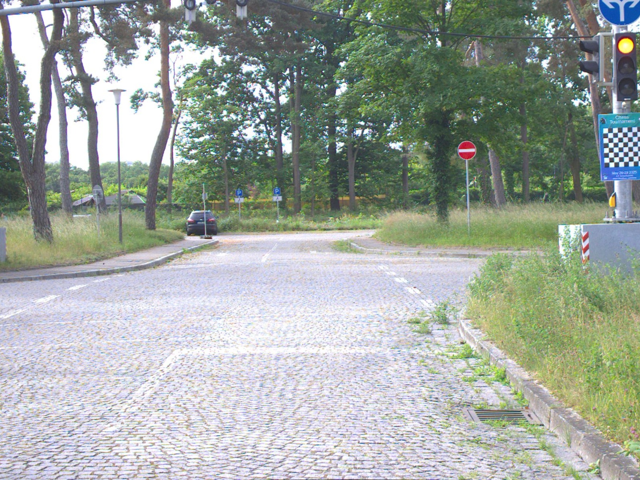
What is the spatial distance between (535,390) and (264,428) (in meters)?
2.68

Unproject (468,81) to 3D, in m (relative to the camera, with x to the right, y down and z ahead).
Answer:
(4.86, -5.15, 44.91)

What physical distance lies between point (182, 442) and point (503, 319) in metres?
6.50

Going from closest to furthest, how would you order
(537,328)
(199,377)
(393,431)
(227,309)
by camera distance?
(393,431) < (199,377) < (537,328) < (227,309)

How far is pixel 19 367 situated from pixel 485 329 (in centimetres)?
505

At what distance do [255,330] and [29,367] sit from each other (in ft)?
12.0

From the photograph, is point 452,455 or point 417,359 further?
point 417,359

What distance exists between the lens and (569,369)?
11.1 metres

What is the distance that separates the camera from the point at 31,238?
4398 cm

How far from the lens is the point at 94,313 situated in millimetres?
19737

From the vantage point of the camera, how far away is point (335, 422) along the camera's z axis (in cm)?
952

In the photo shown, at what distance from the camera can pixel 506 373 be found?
12.4 meters

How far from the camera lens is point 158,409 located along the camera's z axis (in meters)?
10.1

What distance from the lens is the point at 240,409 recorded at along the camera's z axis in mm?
10032

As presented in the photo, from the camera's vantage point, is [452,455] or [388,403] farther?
[388,403]

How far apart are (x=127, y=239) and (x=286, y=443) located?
126 ft

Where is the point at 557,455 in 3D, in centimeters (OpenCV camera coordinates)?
(152, 137, 878)

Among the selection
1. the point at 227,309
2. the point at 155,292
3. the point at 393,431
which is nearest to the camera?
the point at 393,431

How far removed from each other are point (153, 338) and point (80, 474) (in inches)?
317

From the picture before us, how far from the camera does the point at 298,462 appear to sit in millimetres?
7989

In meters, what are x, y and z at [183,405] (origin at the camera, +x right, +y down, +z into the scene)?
(-1.02, 1.22, 10.23)

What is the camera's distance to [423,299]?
823 inches

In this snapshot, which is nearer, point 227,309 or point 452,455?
point 452,455
